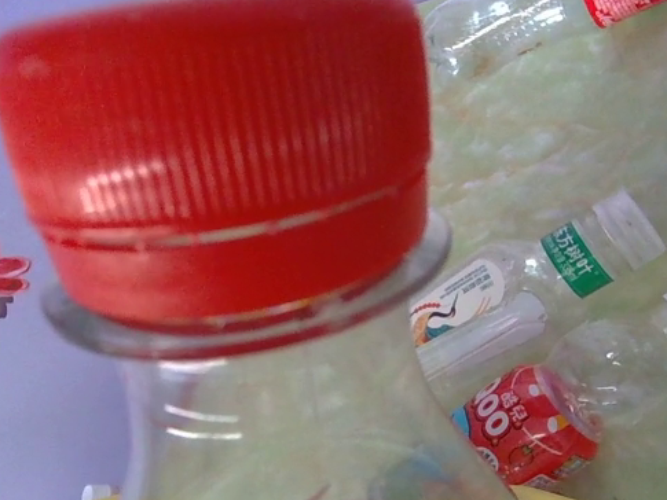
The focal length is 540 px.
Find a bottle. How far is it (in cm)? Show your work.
Position in the image: (537, 423)
Opposite edges: (571, 332), (635, 423)
Size in the image = √((635 − 571)² + (423 − 332)²) = 111 px
Real size ≈ 5.7 cm
Depth = focal length × real size ÷ size in the image = 540 × 5.7 ÷ 111 = 27.7 cm
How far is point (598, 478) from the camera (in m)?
0.286
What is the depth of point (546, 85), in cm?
37.8
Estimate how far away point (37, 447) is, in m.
0.633
